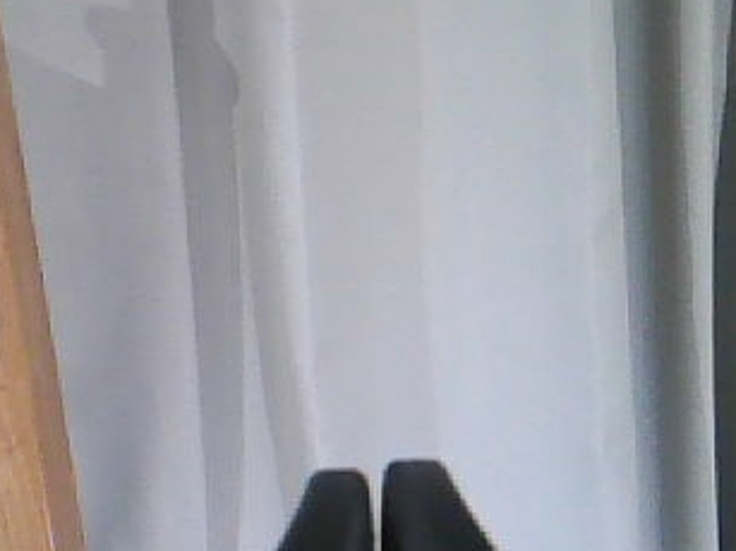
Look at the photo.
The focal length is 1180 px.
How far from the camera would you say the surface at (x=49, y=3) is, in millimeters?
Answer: 804mm
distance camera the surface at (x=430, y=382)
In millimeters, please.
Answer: 848mm
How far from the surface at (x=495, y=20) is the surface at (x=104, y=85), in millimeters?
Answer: 272mm
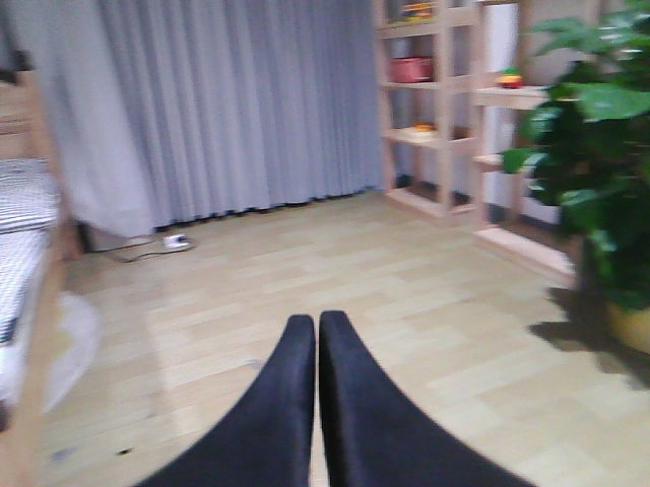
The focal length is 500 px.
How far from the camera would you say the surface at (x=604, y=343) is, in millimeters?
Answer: 1765mm
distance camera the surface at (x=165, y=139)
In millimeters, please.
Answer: 3013mm
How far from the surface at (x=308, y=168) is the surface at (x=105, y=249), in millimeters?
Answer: 1309mm
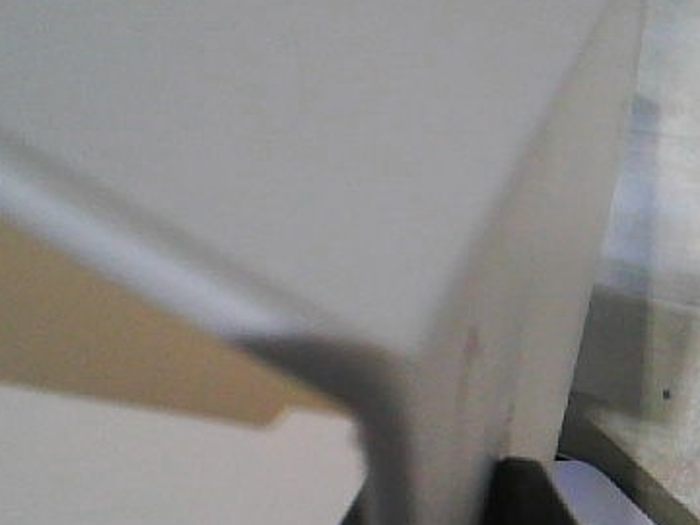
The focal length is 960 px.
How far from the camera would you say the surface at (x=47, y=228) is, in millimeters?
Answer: 72mm
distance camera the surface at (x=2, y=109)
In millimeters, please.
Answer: 83mm
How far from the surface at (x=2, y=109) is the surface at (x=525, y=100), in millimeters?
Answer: 48mm
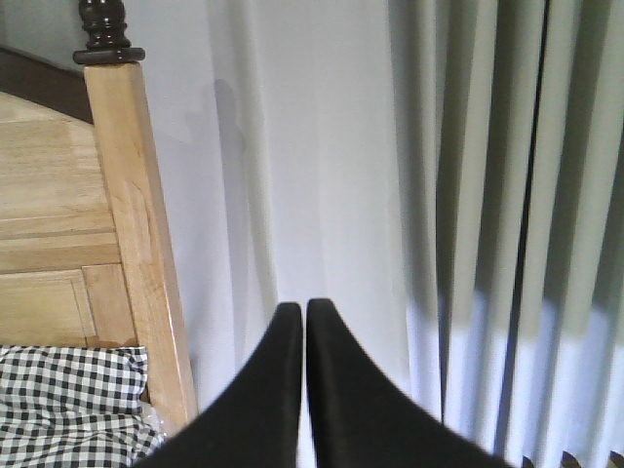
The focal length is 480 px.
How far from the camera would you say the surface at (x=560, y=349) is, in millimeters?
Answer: 1042mm
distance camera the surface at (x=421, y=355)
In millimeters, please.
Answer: 1024mm
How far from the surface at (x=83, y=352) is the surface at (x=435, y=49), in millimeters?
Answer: 762mm
